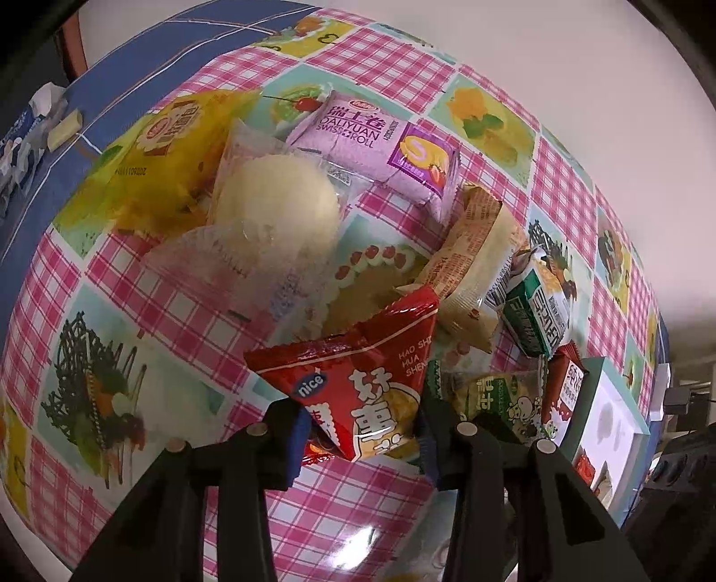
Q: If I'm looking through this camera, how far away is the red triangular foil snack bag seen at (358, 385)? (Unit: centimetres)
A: 9.0 centimetres
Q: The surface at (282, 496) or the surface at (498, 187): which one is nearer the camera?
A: the surface at (282, 496)
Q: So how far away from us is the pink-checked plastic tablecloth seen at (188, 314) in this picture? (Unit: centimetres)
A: 11.9 centimetres
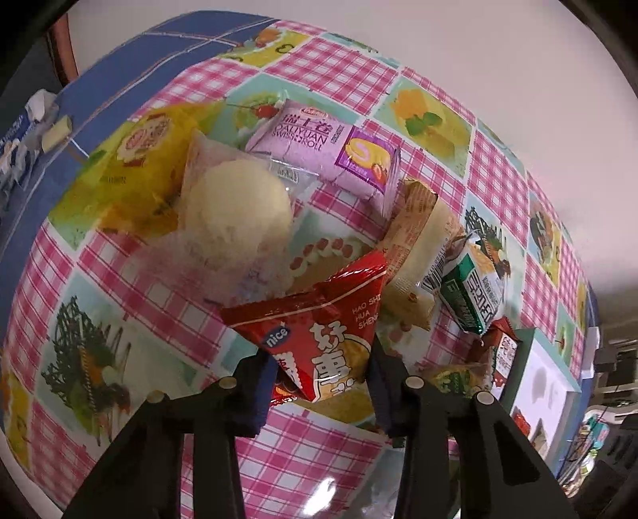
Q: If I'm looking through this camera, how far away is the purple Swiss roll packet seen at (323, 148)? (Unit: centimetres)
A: 13.6 centimetres
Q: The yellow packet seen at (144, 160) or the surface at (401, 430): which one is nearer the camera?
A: the surface at (401, 430)
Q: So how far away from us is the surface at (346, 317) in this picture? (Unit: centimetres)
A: 9.5 centimetres
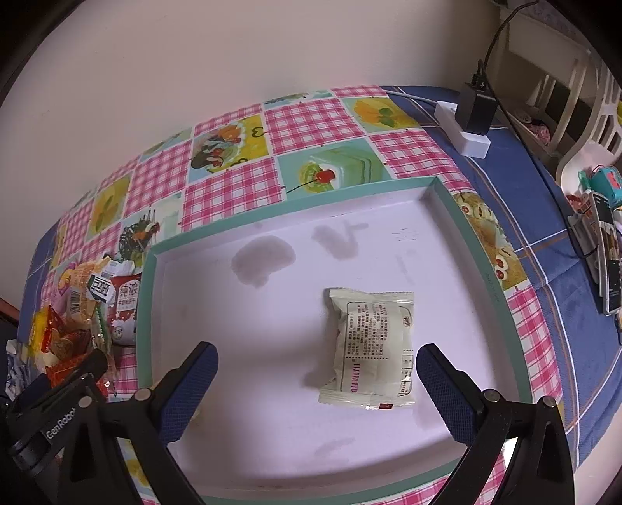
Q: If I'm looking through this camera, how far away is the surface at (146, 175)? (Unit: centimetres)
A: 29.7 centimetres
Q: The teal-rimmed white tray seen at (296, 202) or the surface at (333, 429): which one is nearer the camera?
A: the surface at (333, 429)
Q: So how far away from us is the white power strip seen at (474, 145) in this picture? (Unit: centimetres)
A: 23.0 centimetres
